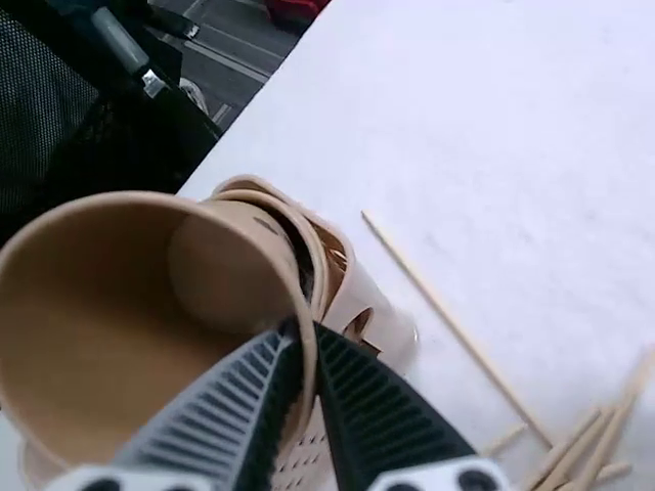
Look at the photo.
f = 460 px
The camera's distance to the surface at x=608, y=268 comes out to 257 millimetres.
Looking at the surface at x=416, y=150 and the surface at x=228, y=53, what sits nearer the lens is the surface at x=416, y=150.
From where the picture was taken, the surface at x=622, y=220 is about 261 millimetres away.
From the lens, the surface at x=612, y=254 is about 258 millimetres away.
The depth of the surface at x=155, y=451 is 87 millimetres.
